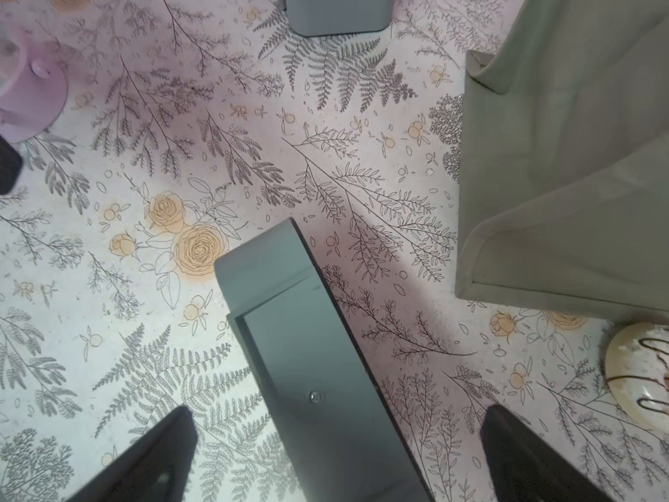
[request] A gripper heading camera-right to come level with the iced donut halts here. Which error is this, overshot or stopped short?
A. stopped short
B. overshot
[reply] A
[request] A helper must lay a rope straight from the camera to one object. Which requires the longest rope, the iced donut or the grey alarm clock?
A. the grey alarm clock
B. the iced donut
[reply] B
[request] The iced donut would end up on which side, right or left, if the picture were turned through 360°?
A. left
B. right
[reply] B
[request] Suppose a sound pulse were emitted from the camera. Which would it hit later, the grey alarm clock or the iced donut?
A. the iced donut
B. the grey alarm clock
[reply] A
